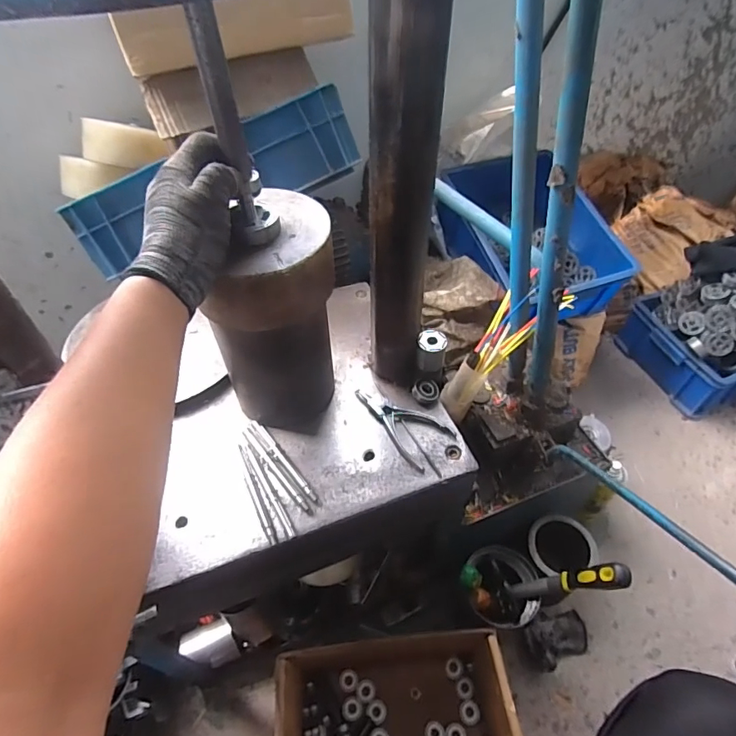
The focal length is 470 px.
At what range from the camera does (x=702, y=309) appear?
1074 mm

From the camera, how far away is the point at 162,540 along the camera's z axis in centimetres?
51.4

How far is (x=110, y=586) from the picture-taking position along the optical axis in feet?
0.741

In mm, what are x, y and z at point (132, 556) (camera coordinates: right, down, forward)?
(-125, 100, 249)

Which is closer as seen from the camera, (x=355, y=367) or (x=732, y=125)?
(x=355, y=367)

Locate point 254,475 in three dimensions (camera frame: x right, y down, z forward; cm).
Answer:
(-13.3, 12.6, 54.7)

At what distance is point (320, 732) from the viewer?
0.715 m

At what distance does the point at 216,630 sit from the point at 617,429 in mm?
945

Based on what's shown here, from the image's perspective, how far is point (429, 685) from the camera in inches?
30.08

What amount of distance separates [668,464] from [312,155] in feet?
3.266

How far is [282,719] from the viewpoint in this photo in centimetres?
60.4

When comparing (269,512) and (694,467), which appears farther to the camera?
(694,467)

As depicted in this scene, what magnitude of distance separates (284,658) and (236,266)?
1.784ft

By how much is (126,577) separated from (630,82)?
1.524 m

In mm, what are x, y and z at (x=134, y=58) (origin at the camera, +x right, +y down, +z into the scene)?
(-296, -392, 593)

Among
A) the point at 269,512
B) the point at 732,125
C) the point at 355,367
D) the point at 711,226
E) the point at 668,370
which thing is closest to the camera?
the point at 269,512

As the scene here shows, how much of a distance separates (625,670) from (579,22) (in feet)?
3.038

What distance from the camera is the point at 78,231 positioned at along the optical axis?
676mm

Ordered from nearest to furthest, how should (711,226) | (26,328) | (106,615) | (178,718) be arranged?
(106,615) → (26,328) → (178,718) → (711,226)

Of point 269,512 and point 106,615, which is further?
point 269,512

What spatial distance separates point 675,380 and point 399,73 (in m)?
1.098

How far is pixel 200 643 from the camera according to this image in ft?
2.455

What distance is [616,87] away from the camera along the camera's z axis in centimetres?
121.0
